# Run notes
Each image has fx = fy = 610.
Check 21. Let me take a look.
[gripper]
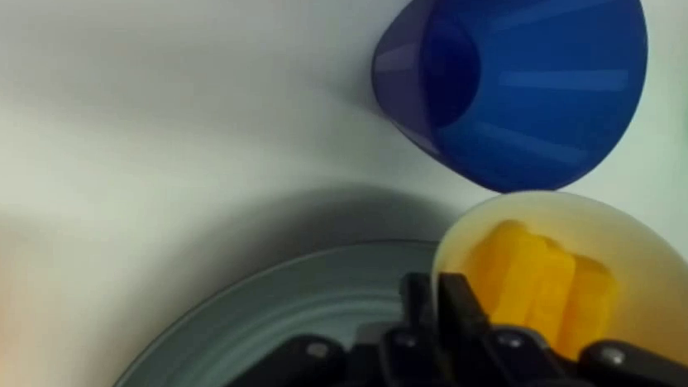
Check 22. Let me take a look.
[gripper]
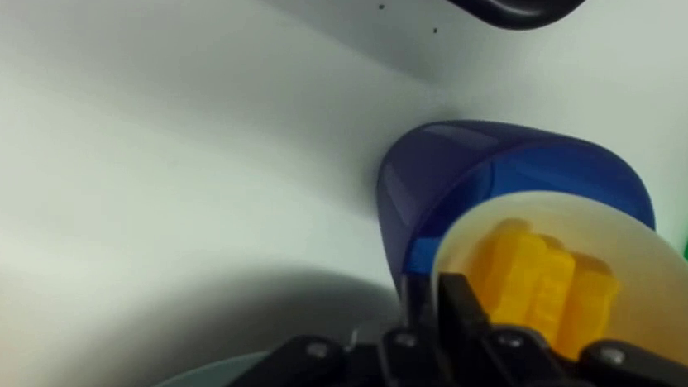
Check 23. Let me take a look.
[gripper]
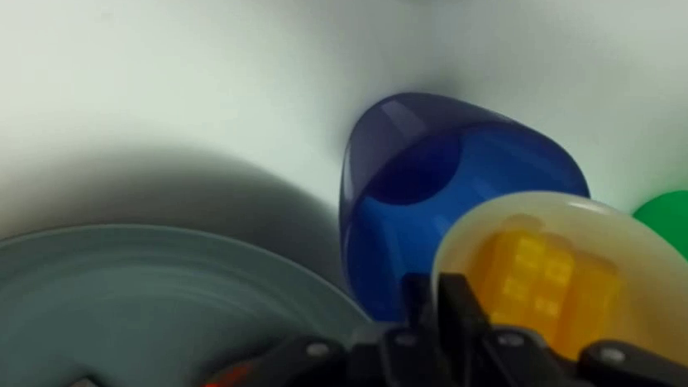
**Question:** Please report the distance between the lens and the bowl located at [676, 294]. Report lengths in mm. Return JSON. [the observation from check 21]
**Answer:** {"estimate_mm": 181}

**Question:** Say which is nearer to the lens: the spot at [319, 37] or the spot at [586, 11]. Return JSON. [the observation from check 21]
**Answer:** {"estimate": "spot at [586, 11]"}

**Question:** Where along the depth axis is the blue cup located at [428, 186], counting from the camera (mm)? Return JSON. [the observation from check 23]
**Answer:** {"estimate_mm": 249}

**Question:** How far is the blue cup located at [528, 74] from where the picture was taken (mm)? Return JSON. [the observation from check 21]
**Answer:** {"estimate_mm": 227}

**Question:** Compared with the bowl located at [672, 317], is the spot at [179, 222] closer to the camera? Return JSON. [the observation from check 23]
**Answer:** {"estimate": false}

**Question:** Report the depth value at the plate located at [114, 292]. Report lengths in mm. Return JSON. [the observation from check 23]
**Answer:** {"estimate_mm": 259}

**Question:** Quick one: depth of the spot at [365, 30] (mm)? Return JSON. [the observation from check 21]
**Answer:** {"estimate_mm": 255}

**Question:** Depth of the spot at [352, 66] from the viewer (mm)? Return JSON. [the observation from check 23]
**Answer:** {"estimate_mm": 241}

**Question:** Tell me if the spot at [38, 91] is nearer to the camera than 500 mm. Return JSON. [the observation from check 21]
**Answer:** {"estimate": true}

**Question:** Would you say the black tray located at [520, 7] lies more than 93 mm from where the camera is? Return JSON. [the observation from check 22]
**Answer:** {"estimate": true}

